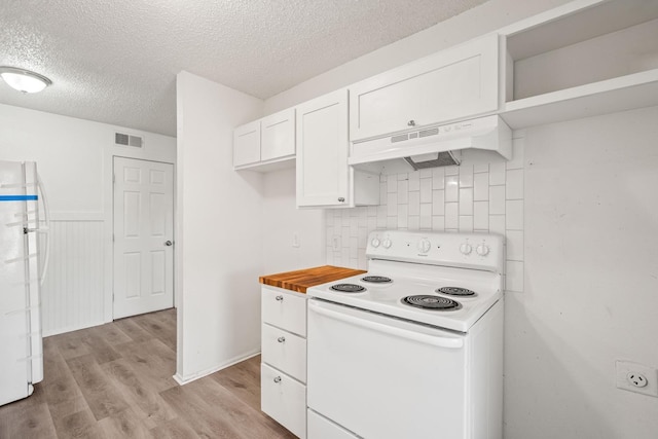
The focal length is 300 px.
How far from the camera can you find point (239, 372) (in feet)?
8.35

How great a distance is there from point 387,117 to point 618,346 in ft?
4.98

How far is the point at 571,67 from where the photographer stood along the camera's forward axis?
4.72 ft

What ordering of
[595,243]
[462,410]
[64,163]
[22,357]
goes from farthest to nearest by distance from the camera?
[64,163] > [22,357] > [595,243] > [462,410]

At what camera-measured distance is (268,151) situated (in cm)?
240

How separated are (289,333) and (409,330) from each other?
85 cm

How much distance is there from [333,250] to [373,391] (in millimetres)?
1241

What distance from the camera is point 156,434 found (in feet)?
5.90

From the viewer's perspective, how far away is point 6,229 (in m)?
2.10

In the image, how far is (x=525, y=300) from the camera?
154 centimetres

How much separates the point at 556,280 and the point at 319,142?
5.02 ft

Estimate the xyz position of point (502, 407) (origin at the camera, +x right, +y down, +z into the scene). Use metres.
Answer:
(0.91, 0.99, 1.58)

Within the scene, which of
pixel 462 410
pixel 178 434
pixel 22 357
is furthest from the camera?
pixel 22 357

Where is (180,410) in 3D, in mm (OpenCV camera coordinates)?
(-996, 1283, 2018)

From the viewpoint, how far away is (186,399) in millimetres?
2145

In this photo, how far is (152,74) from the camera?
2492mm

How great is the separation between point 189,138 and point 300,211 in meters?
1.08

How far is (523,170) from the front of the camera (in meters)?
1.55

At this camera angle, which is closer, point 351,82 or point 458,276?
point 458,276

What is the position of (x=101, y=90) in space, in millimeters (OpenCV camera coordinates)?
(-2135, -1205, 2820)

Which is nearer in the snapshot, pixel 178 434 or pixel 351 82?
pixel 178 434

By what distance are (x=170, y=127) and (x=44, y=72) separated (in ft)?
4.89

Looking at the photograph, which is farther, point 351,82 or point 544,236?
point 351,82
